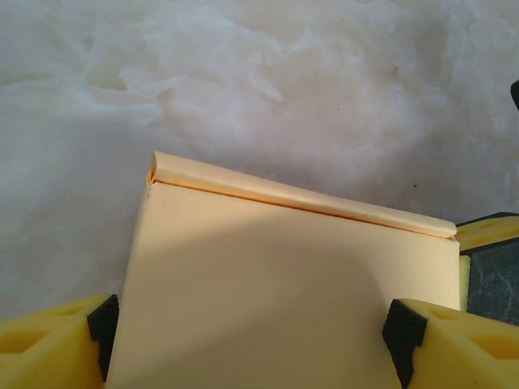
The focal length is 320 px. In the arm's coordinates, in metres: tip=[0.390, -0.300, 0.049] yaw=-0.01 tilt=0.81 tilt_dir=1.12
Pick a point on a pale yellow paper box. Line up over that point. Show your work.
Pale yellow paper box: at (284, 275)
Spot straight below the gripper: (256, 313)
Gap right in the image ≈ 0.003 m
Gap up in the image ≈ 0.010 m
Image right, in the arm's axes = (cos(yaw), sin(yaw)) = (cos(-0.01), sin(-0.01)) = (1.000, -0.010)
Image up, in the arm's axes = (-sin(yaw), cos(yaw)) = (0.010, 1.000)
Move = gap right × image right + gap up × image up = 0.003 × (1.000, -0.010) + 0.010 × (0.010, 1.000) = (0.003, 0.010) m
Target = tip + move = (0.390, -0.300) + (0.003, 0.010) = (0.393, -0.290) m
Distance to move = √(0.003² + 0.010²) = 0.010 m
Lined up before the move (within 0.02 m)? 0.010 < 0.02, so yes
